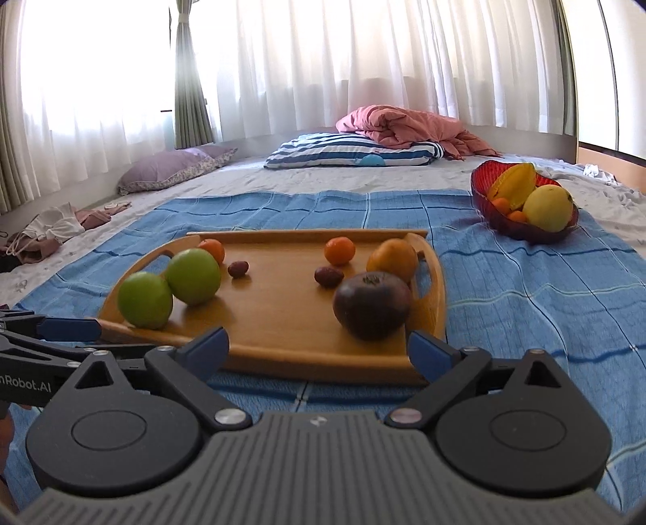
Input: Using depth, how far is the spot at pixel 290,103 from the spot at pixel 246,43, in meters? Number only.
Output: 0.49
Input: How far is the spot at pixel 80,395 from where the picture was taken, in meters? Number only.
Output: 0.05
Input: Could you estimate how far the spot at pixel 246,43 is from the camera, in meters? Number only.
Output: 1.43
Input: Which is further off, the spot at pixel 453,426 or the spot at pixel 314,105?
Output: spot at pixel 314,105
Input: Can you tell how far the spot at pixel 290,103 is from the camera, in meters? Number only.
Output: 1.57
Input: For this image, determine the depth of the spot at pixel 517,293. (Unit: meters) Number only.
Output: 0.26
